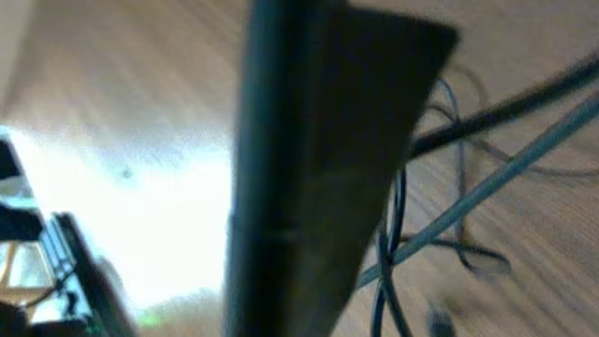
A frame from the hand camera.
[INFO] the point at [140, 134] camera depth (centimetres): 52.8
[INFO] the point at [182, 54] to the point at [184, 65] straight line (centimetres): 1.2
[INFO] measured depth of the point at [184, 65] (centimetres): 48.9
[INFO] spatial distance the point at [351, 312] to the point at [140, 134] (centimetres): 32.3
